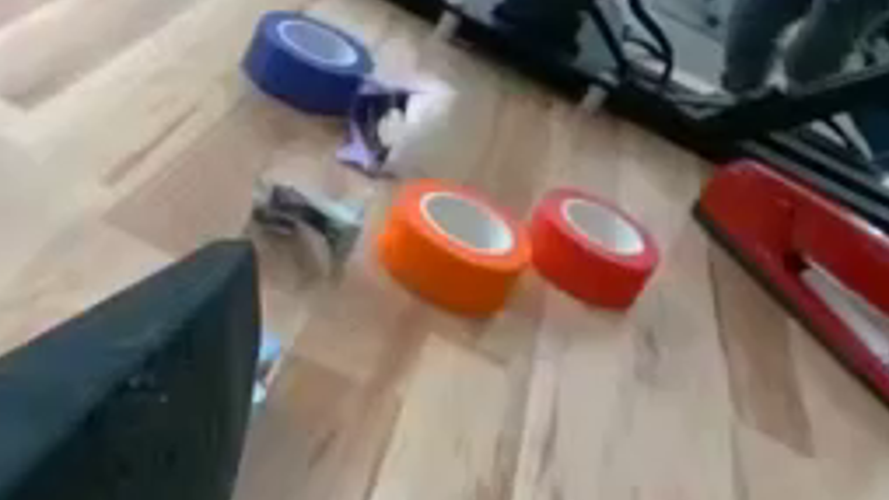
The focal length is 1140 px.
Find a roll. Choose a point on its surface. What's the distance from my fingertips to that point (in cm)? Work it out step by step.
Where the fingertips would meet: pixel (589, 315), depth ≈ 11.0 cm
Roll: pixel (449, 246), depth ≈ 45.6 cm
Ahead = object depth - fingertip depth = 45.6 - 11.0 = 34.6 cm
Right of the fingertips ≈ -2.4 cm
Down from the fingertips ≈ 3.3 cm
Total distance = √(ahead² + right² + down²) = √(34.6² + (-2.4)² + 3.3²) = 34.8 cm
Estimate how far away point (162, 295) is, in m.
0.092
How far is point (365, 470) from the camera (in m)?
0.358
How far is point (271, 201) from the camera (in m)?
0.448
